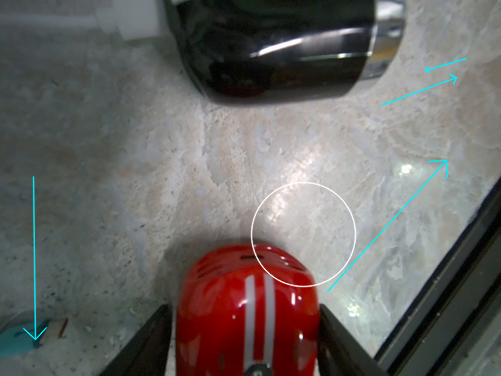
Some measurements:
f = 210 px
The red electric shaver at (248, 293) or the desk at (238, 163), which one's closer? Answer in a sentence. The nearer to the camera, of the desk at (238, 163) and the red electric shaver at (248, 293), is the red electric shaver.
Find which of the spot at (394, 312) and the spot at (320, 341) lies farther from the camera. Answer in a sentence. Of the spot at (394, 312) and the spot at (320, 341), the one farther from the camera is the spot at (394, 312).
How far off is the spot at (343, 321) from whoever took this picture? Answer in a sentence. The range from the camera to the spot at (343, 321) is 11.6 cm.
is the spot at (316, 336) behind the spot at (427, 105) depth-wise No
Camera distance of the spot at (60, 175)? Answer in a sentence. In camera coordinates, the spot at (60, 175) has a depth of 7.7 cm.
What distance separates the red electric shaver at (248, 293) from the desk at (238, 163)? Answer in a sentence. A straight line from the red electric shaver at (248, 293) to the desk at (238, 163) would be 4.8 cm long.
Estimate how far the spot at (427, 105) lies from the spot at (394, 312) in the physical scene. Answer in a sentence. The actual distance between the spot at (394, 312) and the spot at (427, 105) is close to 10.5 cm.
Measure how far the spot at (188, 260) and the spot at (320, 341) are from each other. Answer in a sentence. The distance separating the spot at (188, 260) and the spot at (320, 341) is roughly 6.2 cm.
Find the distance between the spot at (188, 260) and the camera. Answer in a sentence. The range from the camera to the spot at (188, 260) is 9.2 cm.
